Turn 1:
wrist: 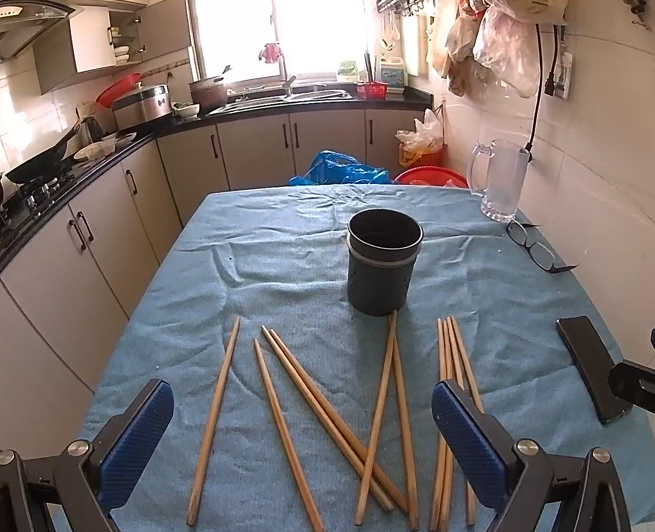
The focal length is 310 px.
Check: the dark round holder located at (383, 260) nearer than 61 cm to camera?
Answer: yes
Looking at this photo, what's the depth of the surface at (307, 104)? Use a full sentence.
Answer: The surface at (307, 104) is at a depth of 131 cm.
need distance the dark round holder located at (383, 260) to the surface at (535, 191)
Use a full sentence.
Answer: Measured in 3D, the distance from the dark round holder located at (383, 260) to the surface at (535, 191) is 65 cm.
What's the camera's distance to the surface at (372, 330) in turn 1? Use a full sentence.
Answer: The scene depth at the surface at (372, 330) in turn 1 is 34 cm.
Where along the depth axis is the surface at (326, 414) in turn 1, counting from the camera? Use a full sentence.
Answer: The surface at (326, 414) in turn 1 is at a depth of 25 cm.
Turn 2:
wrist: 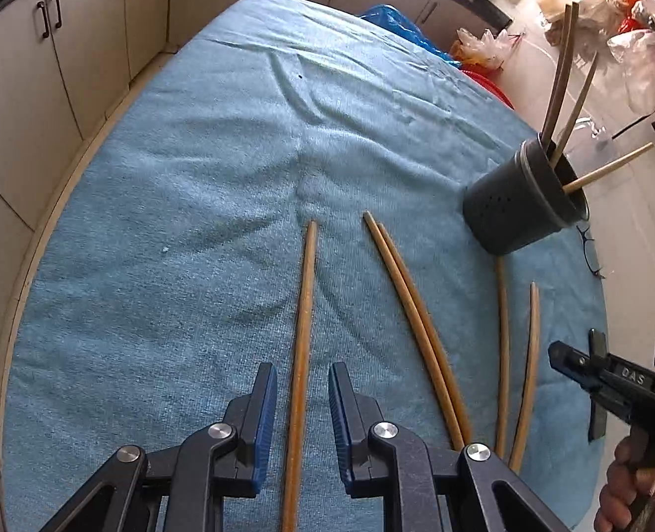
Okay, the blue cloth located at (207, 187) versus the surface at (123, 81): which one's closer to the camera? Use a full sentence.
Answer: Between the surface at (123, 81) and the blue cloth located at (207, 187), the nearer to the camera turns out to be the blue cloth located at (207, 187).
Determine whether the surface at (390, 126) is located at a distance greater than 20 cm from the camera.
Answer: yes
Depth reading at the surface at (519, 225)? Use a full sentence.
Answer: The estimated depth of the surface at (519, 225) from the camera is 22 cm.
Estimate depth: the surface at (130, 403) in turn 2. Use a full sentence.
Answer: The surface at (130, 403) in turn 2 is at a depth of 12 cm.
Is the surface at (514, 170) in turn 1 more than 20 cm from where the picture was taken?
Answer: yes
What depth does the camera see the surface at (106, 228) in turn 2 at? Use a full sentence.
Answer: Seen from the camera, the surface at (106, 228) in turn 2 lies at a depth of 14 cm.
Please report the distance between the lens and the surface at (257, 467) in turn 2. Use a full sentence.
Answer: Along the camera's viewing axis, the surface at (257, 467) in turn 2 is 6 cm out.
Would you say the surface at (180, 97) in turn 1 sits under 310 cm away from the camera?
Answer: yes
